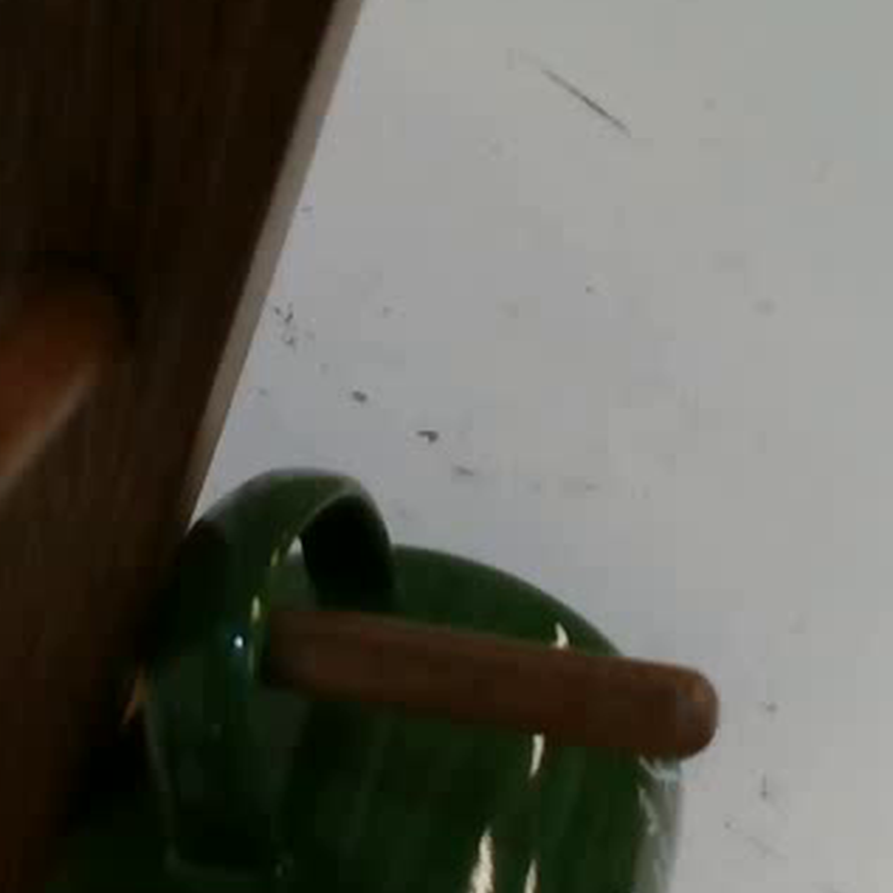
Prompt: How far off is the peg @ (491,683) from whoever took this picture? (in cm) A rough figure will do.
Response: 16cm

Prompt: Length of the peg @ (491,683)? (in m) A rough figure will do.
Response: 0.04m

